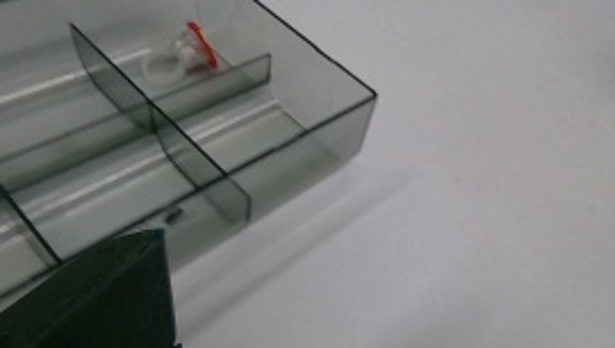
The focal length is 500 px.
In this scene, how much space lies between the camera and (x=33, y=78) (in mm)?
234

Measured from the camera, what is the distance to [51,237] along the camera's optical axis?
189 mm

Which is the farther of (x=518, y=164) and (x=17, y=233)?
(x=518, y=164)

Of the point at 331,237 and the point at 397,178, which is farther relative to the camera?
the point at 397,178

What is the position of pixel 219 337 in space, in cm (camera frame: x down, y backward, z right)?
(5.7, -17.1, -3.0)

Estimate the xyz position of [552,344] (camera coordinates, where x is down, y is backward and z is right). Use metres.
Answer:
(0.067, -0.180, 0.096)

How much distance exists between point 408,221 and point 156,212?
0.109 metres

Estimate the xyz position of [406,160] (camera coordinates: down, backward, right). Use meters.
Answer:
(-0.006, -0.237, 0.048)

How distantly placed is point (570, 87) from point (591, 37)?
0.071 metres

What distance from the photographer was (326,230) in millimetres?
205

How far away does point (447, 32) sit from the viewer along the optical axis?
0.315 meters

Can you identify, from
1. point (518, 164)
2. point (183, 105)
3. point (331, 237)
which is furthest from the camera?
point (518, 164)

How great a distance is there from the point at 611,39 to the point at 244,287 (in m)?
0.319

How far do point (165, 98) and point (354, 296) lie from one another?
0.111 metres

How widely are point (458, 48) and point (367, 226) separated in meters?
0.154

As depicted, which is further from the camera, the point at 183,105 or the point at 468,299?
the point at 183,105

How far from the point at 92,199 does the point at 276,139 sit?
0.080m

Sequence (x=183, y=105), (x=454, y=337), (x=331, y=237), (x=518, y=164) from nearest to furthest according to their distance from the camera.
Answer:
1. (x=454, y=337)
2. (x=331, y=237)
3. (x=183, y=105)
4. (x=518, y=164)

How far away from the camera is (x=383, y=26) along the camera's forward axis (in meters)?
0.309

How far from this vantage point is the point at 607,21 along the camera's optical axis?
0.355 meters

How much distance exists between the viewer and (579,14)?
0.355 m

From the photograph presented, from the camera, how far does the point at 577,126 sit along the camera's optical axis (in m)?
0.271

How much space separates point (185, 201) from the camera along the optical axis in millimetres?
151
